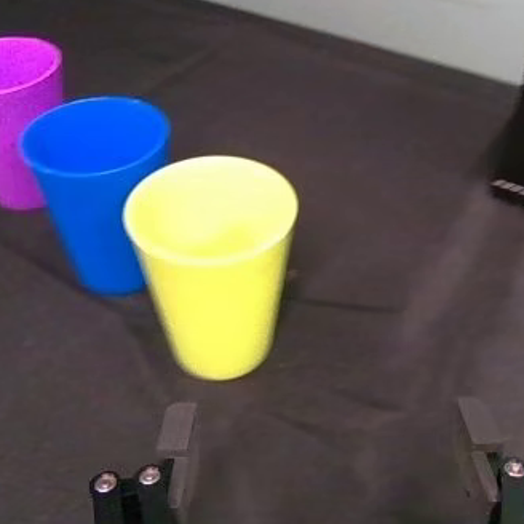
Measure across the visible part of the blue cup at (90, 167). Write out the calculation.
Real size ≈ 8.4 cm
Edges: (72, 266), (103, 96)
Size in the image = √((103 - 72)² + (266 - 96)²) = 173 px
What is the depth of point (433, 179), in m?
0.396
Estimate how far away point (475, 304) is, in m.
0.316
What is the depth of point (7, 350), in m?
0.287
